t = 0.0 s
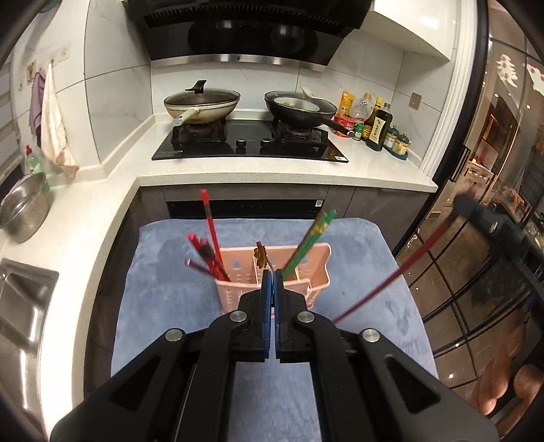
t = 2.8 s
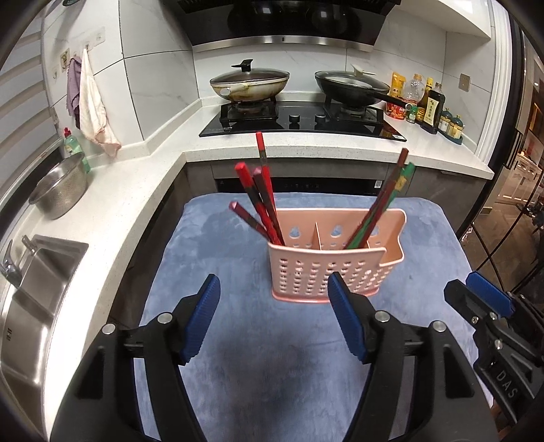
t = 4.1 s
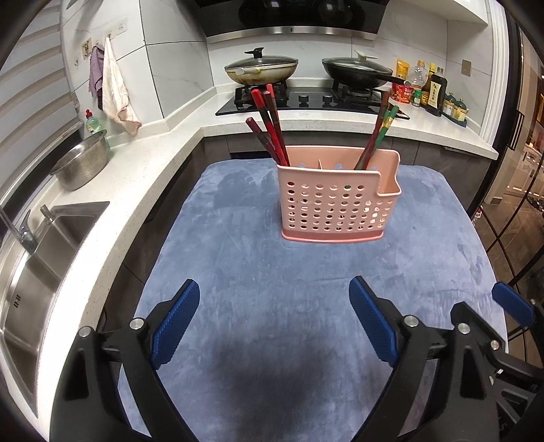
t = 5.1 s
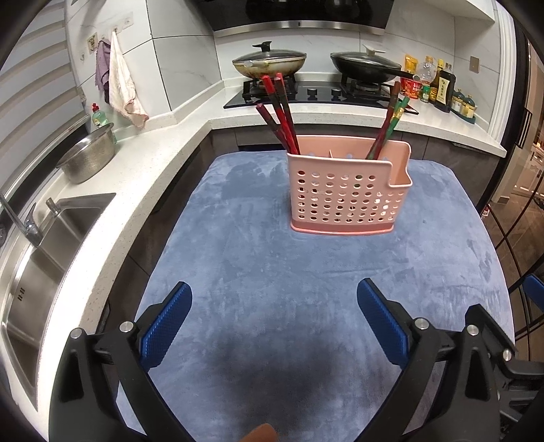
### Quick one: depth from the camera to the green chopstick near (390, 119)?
around 22.3 cm

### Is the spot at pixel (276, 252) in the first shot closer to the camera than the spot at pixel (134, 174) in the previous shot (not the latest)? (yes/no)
yes

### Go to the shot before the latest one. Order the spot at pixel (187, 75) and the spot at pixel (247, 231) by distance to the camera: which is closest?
the spot at pixel (247, 231)

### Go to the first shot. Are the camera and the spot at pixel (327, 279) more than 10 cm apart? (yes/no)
yes

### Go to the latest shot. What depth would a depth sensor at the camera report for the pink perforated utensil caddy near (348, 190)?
around 26.5 cm

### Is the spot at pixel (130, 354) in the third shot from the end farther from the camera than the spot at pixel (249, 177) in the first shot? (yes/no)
no

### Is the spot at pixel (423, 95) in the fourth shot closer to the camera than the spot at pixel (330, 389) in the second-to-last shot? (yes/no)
no

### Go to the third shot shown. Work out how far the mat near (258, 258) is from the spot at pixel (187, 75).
around 87.3 cm

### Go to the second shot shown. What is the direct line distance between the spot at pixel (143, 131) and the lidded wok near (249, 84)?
around 39.1 cm

